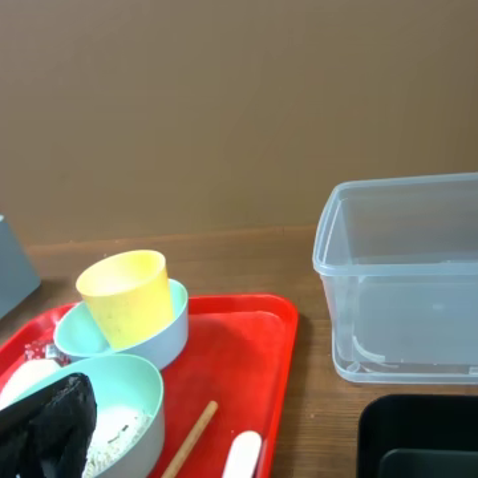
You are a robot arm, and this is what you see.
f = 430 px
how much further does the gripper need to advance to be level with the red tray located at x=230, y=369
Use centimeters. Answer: ~22.0 centimeters
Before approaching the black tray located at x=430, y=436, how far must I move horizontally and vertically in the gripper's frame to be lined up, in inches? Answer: right 3.2 inches, down 6.2 inches
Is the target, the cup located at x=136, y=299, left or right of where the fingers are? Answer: left
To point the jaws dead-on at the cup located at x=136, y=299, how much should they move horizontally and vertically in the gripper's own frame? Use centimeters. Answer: left 13.7 centimeters, down 12.1 centimeters
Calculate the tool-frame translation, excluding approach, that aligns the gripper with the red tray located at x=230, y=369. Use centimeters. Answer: left 6.3 centimeters, down 18.8 centimeters
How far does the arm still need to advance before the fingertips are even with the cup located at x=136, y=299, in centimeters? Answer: ~22.6 centimeters
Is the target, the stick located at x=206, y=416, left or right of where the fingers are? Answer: left
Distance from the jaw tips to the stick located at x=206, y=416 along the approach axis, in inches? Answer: ~6.4 inches
